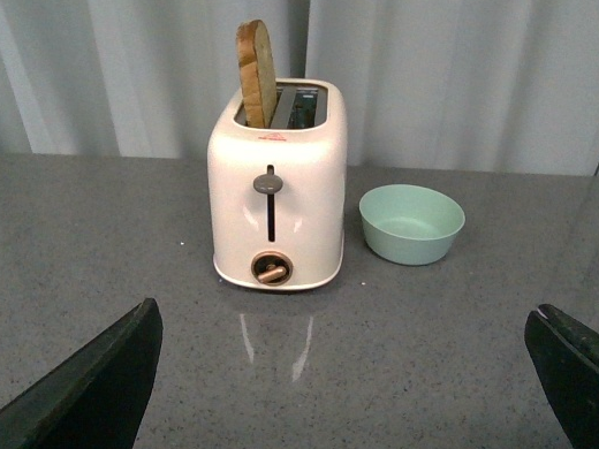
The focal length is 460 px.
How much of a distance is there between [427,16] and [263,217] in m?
0.392

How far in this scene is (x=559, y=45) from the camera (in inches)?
24.23

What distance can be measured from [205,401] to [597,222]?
549 mm

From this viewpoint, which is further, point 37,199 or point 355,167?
point 355,167

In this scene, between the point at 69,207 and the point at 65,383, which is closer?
the point at 65,383

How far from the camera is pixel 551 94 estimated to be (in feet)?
2.152

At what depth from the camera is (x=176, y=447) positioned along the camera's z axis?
0.328 meters

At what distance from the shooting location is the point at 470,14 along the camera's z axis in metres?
0.604

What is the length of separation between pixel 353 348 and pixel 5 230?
454 millimetres

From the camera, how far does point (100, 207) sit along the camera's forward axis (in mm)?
616

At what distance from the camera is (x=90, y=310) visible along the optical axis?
448 mm

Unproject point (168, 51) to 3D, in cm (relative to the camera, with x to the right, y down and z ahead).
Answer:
(-19.0, -25.2, 66.5)

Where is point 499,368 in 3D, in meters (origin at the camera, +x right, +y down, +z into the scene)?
(0.172, 0.125, 0.395)

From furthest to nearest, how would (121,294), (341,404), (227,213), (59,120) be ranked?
(59,120)
(121,294)
(227,213)
(341,404)

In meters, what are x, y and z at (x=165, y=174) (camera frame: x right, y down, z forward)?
(-0.207, -0.077, 0.707)

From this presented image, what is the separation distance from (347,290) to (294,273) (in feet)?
0.230

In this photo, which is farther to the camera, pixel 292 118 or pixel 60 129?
pixel 60 129

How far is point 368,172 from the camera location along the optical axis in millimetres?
730

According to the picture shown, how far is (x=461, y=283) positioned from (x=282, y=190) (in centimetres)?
23.1

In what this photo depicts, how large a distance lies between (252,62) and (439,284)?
29.5 centimetres

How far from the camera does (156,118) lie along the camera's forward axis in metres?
0.713

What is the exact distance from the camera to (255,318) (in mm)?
441

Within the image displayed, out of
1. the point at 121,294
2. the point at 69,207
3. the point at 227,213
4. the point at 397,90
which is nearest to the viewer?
the point at 227,213
